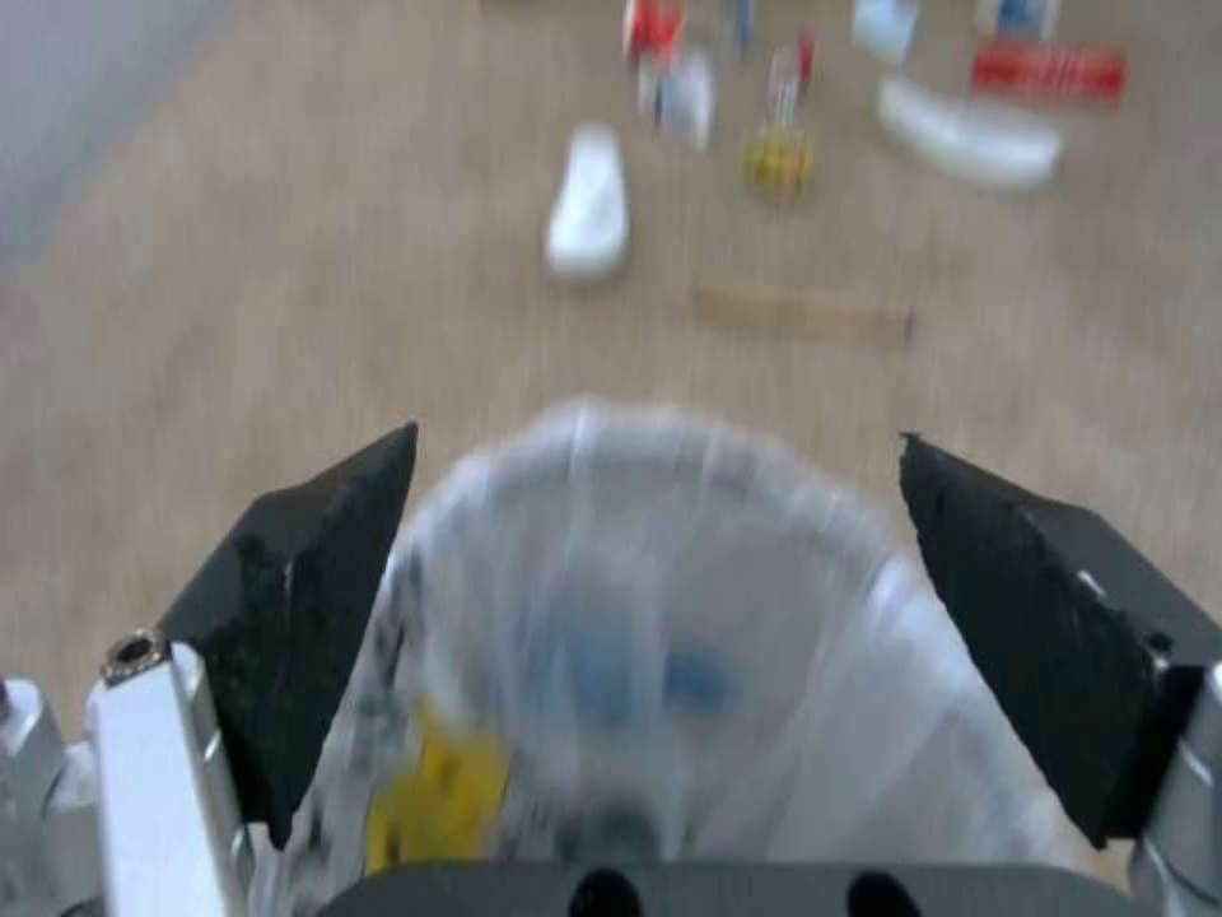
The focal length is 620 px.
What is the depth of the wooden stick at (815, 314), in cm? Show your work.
Physical size ≈ 25.5 cm
Opposite edges: (691, 300), (912, 326)
Apparent size = sqrt((912 - 691)^2 + (326 - 300)^2) = 223 px
Distance from the camera = focal length * physical size / apparent size = 620 * 25.5 / 223 = 70.9 cm
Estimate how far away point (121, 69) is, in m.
1.19
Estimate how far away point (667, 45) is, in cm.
106.9
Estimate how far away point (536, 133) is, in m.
0.99
